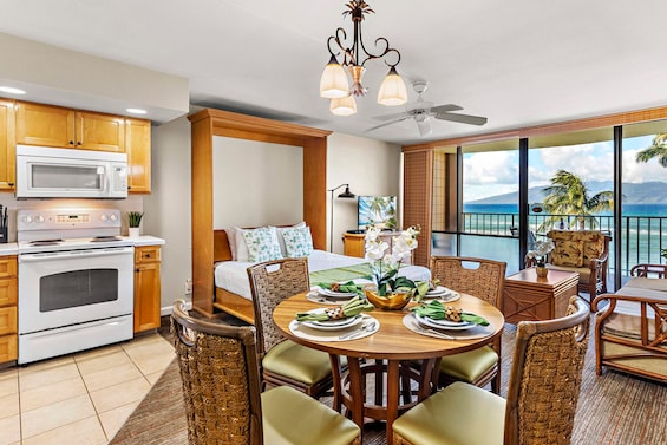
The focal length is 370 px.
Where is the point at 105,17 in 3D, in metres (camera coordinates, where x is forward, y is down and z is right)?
(2.50, -1.34, -1.48)

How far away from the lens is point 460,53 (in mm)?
2961

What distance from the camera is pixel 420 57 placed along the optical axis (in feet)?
9.97

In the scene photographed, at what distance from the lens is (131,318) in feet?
11.8

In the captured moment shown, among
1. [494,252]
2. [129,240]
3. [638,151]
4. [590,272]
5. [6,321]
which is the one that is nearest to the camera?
[6,321]

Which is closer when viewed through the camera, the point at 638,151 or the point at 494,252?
the point at 638,151

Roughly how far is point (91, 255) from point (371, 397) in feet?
8.89

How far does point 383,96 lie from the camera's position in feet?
7.11

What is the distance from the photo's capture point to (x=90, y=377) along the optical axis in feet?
9.54

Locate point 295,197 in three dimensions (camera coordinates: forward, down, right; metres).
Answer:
(5.65, -0.37, -0.56)

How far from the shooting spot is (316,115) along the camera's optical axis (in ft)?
16.6

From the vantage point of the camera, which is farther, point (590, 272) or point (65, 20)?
point (590, 272)

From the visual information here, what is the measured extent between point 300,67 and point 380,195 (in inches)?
157

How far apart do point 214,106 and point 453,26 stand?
3.17 metres

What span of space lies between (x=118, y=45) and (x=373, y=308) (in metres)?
2.76

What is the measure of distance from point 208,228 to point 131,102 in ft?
4.76

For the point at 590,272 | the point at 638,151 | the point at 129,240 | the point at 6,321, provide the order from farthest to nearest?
the point at 638,151 > the point at 590,272 > the point at 129,240 > the point at 6,321

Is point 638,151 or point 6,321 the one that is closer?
point 6,321

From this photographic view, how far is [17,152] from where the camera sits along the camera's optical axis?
320 cm

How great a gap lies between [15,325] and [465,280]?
11.5 feet

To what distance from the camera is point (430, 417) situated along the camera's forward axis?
1.39m

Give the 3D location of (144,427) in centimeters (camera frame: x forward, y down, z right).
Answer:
(223, 122, -112)

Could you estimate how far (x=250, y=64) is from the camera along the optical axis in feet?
10.8
